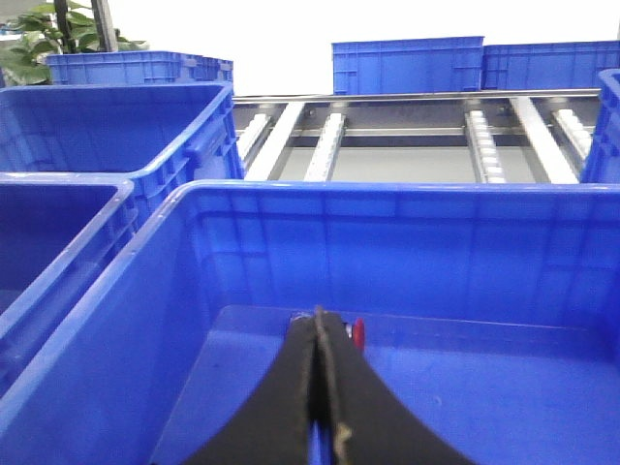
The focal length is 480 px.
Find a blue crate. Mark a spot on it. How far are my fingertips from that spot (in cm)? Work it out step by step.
Where the fingertips would meet: pixel (319, 352), depth ≈ 11.7 cm
Blue crate: pixel (418, 65), depth ≈ 138.7 cm
Ahead = object depth − fingertip depth = 138.7 − 11.7 = 127.0 cm
Right of the fingertips ≈ 32.0 cm
Down from the fingertips ≈ -48.3 cm
Distance = √(ahead² + right² + down²) = √(127.0² + 32.0² + (-48.3)²) = 139.6 cm
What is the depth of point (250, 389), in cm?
45.5
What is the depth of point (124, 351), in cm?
36.5
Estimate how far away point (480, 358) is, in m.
0.463
